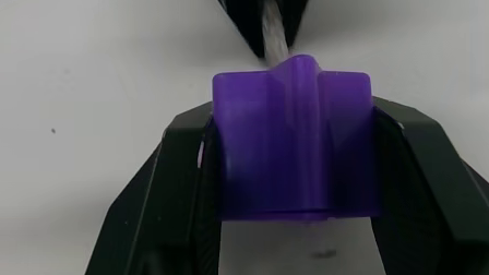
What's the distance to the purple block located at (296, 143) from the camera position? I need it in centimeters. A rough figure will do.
8 cm

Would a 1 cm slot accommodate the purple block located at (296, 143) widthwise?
Nope

